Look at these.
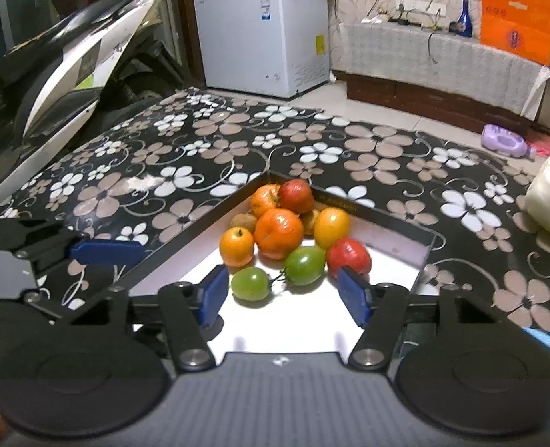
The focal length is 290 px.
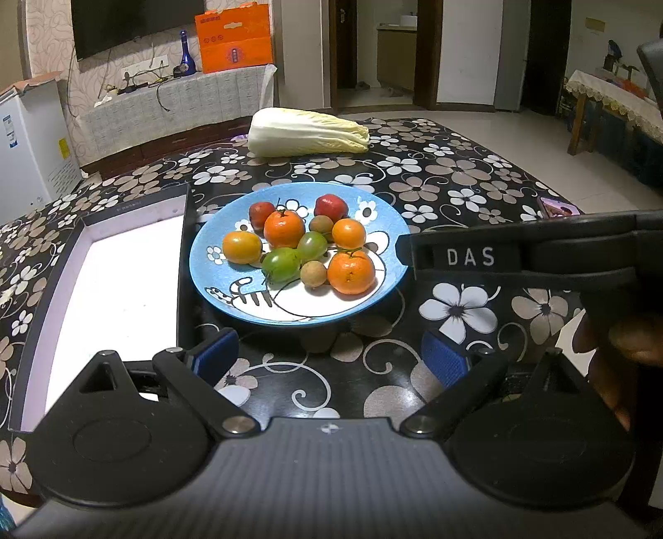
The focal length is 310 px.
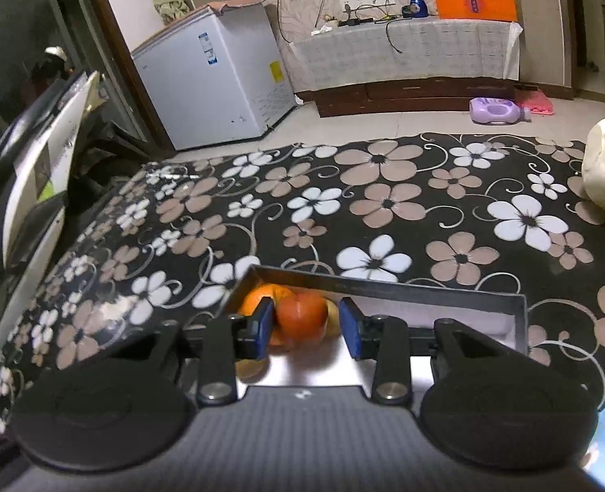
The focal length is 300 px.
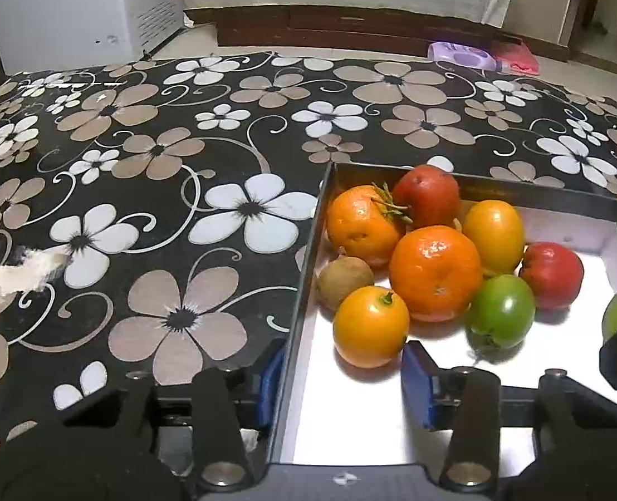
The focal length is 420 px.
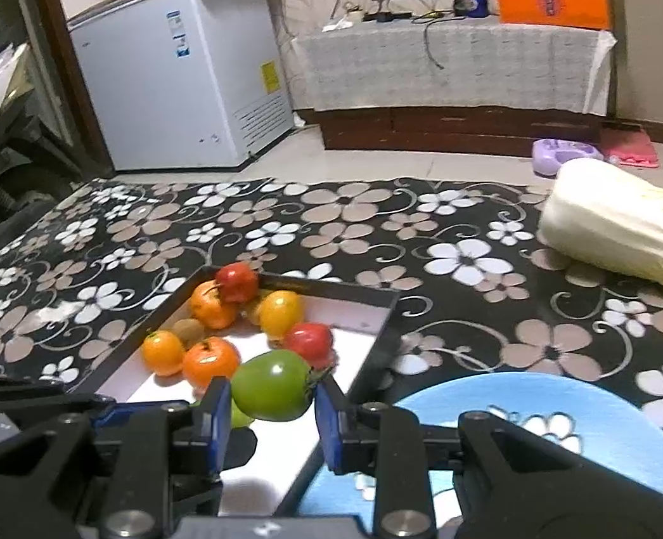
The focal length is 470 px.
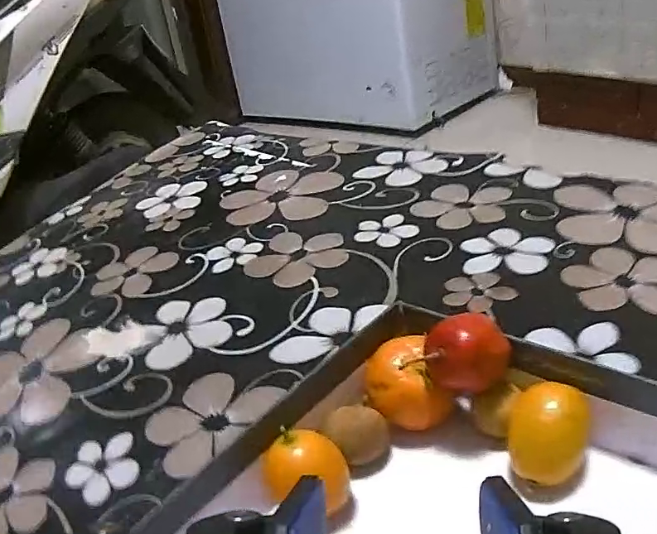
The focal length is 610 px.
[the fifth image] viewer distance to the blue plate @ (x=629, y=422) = 21 cm
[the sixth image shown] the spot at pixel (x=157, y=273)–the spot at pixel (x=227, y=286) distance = 7 cm
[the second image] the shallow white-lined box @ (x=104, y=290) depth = 27 cm
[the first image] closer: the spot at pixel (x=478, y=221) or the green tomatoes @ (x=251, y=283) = the green tomatoes @ (x=251, y=283)
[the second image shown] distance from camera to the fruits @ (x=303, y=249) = 28 cm
